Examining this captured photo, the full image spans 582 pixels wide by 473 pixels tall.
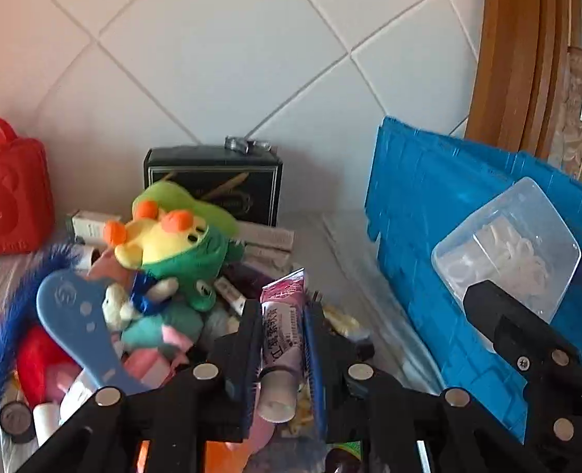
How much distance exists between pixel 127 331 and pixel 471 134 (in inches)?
39.35

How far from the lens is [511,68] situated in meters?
0.726

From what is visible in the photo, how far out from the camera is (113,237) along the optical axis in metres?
0.369

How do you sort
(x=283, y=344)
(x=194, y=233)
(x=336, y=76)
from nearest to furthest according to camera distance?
(x=283, y=344) → (x=194, y=233) → (x=336, y=76)

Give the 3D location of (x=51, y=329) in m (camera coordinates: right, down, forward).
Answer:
(-0.178, 0.071, 0.182)

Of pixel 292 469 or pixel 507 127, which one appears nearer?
pixel 292 469

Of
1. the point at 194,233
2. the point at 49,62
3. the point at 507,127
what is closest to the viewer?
the point at 194,233

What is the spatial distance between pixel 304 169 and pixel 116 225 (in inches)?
20.85

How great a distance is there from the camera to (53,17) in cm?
41.2

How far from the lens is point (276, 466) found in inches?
11.18

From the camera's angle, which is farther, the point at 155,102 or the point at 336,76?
the point at 336,76

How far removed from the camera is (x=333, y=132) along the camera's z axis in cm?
78.2

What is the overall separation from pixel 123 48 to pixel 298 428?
2.409 ft

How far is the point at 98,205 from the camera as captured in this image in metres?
0.661

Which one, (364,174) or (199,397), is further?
(364,174)

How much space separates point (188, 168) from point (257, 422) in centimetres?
46.2

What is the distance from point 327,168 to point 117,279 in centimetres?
59.6

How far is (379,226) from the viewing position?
55.7 cm

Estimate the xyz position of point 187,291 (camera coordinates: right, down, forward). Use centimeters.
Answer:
(-12.3, 6.6, 36.5)

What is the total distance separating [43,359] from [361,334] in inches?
16.00

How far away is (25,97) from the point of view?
1.548 ft

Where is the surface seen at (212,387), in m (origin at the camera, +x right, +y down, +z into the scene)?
(-0.020, 0.039, 0.074)

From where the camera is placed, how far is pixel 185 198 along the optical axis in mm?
527
